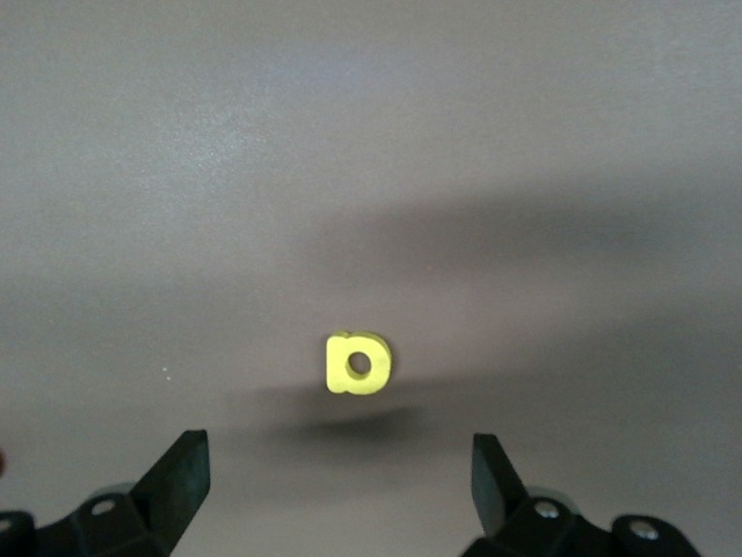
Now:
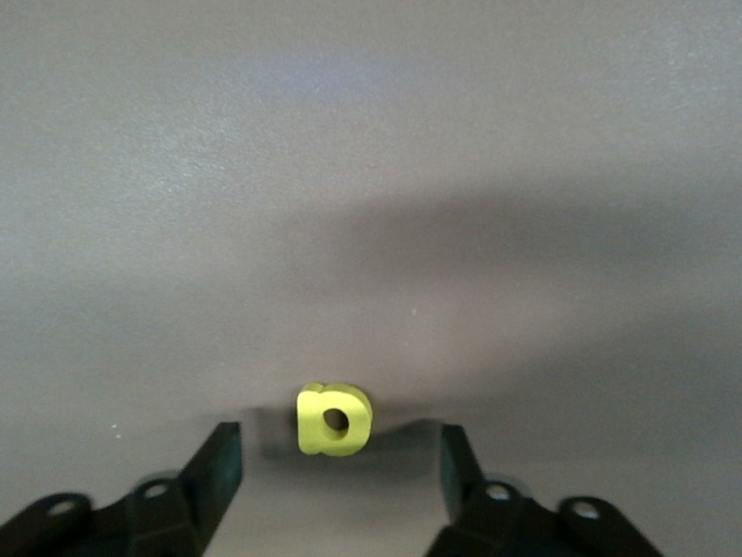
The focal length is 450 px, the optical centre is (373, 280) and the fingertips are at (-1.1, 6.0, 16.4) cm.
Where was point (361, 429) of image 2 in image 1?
[381, 370]
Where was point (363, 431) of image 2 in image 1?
[383, 372]
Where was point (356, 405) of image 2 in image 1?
[378, 349]
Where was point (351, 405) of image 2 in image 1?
[374, 349]
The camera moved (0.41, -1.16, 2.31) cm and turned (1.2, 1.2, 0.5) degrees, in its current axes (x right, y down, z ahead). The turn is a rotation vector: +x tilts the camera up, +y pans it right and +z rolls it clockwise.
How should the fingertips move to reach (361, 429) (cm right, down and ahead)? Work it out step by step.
Same point in image 1: (381, 370)
Lens distortion: small
Corrected for the turn = (381, 370) rotated by (-1.2, -1.2, -0.5) degrees = (372, 380)
Parallax in y = 380 - 429 = -49 px
Pixels from centre = 380 - 280 = 100 px
Depth = (focal length · move down - pixels from centre · move ahead) / parallax = (450 · (-1.16) - 100 · 2.31) / (-49) = (-522 - 231) / (-49) = -753 / (-49) = 15.4 cm
Right of the camera = (x - centre x) · depth / focal length = (361 - 373) · 15.4 / 450 = -0.4 cm
Down from the camera = (y - centre y) · depth / focal length = (429 - 280) · 15.4 / 450 = 5.1 cm
Offset = (right, down, depth) - fingertips = (-0.4, 5.1, 15.4) - (-1.1, 6.0, 16.4) = (0.7, -0.9, -1.0) cm
Between the fingers? yes
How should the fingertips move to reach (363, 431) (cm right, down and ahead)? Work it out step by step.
Same point in image 1: (383, 372)
Lens distortion: small
Corrected for the turn = (383, 372) rotated by (-1.2, -1.2, -0.5) degrees = (374, 382)
Parallax in y = 382 - 431 = -49 px
Pixels from centre = 382 - 280 = 102 px
Depth = (focal length · move down - pixels from centre · move ahead) / parallax = (450 · (-1.16) - 102 · 2.31) / (-49) = (-522 - 235.62) / (-49) = -757.62 / (-49) = 15.5 cm
Right of the camera = (x - centre x) · depth / focal length = (363 - 373) · 15.5 / 450 = -0.3 cm
Down from the camera = (y - centre y) · depth / focal length = (431 - 280) · 15.5 / 450 = 5.2 cm
Offset = (right, down, depth) - fingertips = (-0.3, 5.2, 15.5) - (-1.1, 6.0, 16.4) = (0.8, -0.8, -0.9) cm
Between the fingers? yes
